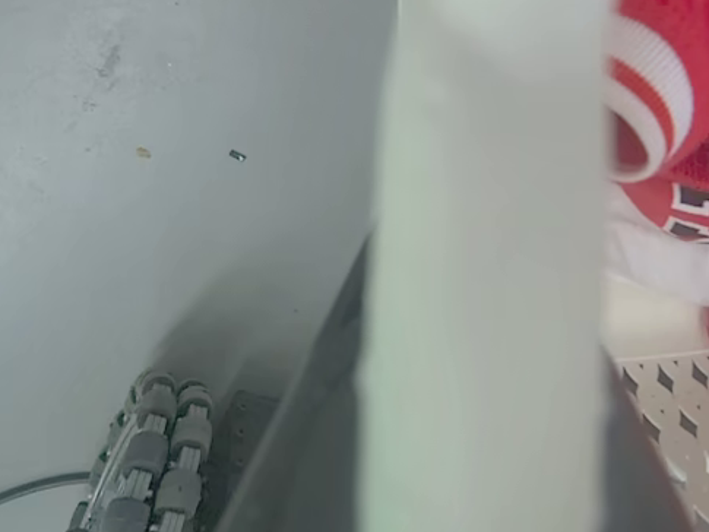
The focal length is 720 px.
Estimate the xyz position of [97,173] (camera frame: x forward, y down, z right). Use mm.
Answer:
(408, -51, -136)

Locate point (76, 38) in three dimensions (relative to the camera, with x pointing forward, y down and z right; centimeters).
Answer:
(37.7, -11.6, -13.9)

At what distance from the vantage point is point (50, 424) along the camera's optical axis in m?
0.469

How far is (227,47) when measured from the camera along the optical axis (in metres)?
0.375

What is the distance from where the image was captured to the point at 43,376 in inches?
17.96

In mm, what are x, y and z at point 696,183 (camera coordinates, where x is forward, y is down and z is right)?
(228, -27, 116)

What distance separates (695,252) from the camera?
25.1 centimetres

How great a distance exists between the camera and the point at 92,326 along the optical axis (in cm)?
44.7

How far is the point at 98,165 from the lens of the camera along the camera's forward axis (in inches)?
15.96

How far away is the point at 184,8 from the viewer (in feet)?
1.213

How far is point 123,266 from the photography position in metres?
0.432

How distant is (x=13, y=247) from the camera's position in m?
0.423
